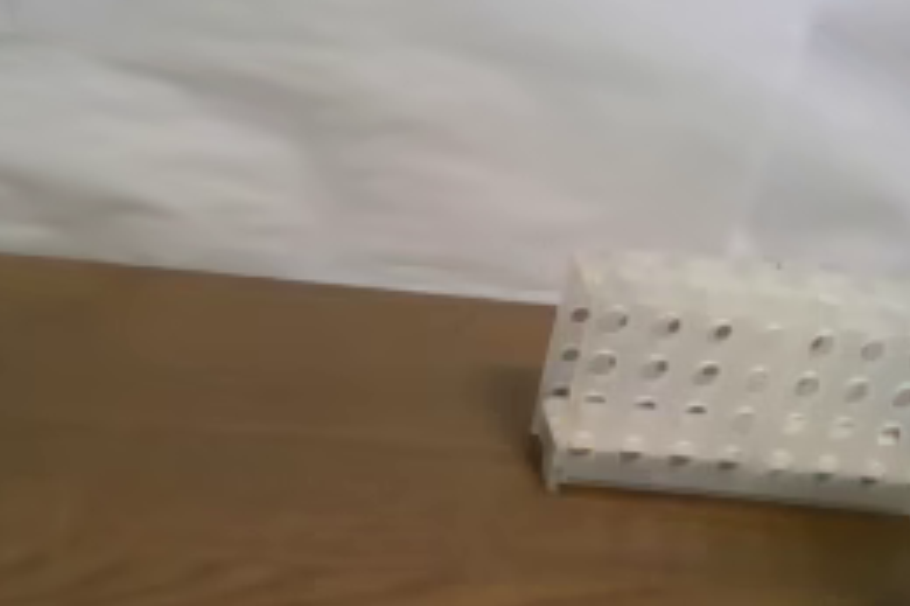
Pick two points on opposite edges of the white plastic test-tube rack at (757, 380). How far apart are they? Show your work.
True span ≈ 10.3 cm
Opposite edges: (761, 497), (779, 267)
Span in pixels = √((779 - 761)² + (497 - 267)²) = 231 px
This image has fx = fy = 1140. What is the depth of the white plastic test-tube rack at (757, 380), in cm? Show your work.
Depth = focal length × true span / span in pixels = 1140 × 10.3 / 231 = 50.8 cm
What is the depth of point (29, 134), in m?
0.595
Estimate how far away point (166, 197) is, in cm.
61.8
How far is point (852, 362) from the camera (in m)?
0.486
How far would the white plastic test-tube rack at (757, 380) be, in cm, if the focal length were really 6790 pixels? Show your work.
Depth = focal length × true span / span in pixels = 6790 × 10.3 / 231 = 302.8 cm
